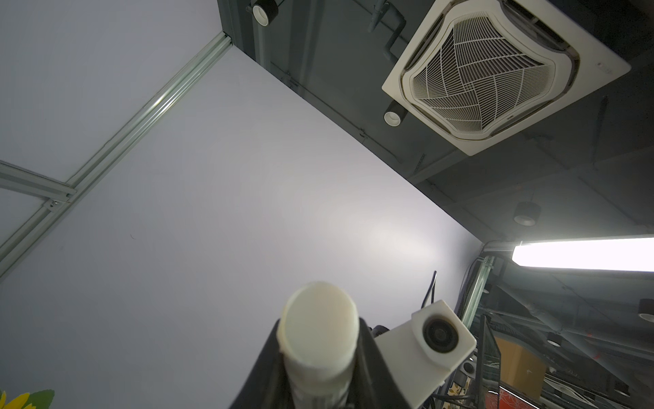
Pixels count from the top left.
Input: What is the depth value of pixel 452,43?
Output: 142 centimetres.
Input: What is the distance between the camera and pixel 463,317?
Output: 67 centimetres.
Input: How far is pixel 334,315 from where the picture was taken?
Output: 7 centimetres.
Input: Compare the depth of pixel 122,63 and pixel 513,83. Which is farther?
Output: Pixel 513,83.
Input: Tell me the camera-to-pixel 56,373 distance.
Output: 47 centimetres.
